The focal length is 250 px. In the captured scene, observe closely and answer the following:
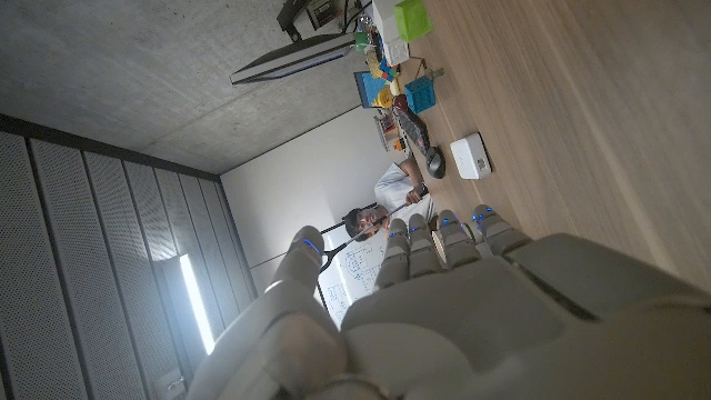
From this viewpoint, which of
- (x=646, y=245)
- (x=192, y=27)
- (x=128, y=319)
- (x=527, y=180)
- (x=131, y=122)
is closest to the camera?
(x=646, y=245)

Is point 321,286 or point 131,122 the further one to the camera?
point 321,286

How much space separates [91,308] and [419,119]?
1.61m

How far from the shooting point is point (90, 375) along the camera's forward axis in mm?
1040

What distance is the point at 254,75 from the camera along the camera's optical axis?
2.330 feet

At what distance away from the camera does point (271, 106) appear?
174.5cm

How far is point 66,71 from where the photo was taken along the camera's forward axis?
40.02 inches

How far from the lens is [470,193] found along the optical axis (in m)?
0.62

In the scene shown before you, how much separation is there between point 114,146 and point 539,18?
2098 millimetres

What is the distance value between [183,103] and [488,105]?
166.3cm

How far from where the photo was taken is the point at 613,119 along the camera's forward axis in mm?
173

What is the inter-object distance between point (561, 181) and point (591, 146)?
0.05 meters

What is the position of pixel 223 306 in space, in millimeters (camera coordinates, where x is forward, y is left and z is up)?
(1849, 997, -647)

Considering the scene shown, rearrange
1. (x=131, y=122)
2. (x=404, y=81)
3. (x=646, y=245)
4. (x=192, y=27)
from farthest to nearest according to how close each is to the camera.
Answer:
(x=131, y=122) → (x=192, y=27) → (x=404, y=81) → (x=646, y=245)

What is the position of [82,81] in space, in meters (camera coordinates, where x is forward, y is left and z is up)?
(1.081, 1.202, 0.528)

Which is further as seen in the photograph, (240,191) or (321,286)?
(240,191)

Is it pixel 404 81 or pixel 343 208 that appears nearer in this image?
pixel 404 81

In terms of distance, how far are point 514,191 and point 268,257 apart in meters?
2.20

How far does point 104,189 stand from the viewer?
137.1 centimetres

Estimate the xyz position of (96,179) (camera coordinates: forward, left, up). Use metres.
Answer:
(1.347, 1.425, 0.166)

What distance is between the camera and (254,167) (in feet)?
7.58

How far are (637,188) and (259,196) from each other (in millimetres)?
2388

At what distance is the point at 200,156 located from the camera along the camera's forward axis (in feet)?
6.44
